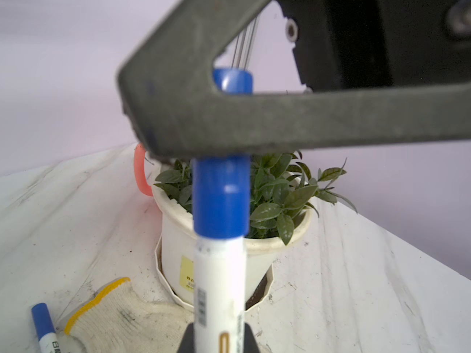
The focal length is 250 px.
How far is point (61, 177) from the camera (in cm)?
41.0
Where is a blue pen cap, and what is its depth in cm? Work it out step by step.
Location: (40, 312)
Edges: (36, 304), (46, 334)
Apparent span = sqrt((46 - 36)**2 + (334 - 304)**2) = 32 px
Physical span ~ 3.1 cm
Depth = focal length * physical span / apparent span = 250 * 3.1 / 32 = 24.2 cm
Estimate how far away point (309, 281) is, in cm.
36.7
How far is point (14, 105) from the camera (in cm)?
35.2
